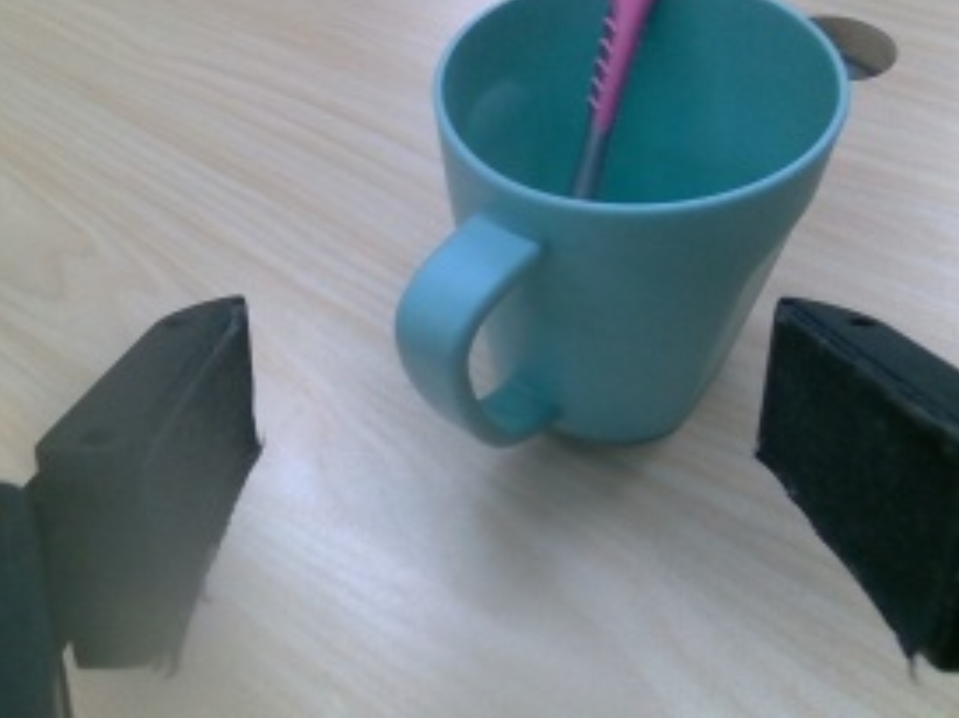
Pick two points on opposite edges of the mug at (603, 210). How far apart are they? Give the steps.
Real size ≈ 6.8 cm
Opposite edges: (449, 186), (780, 239)
Size in pixels = √((780 - 449)² + (239 - 186)²) = 335 px
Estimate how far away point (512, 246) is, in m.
0.148
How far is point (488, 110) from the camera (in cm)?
19.9
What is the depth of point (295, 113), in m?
0.342
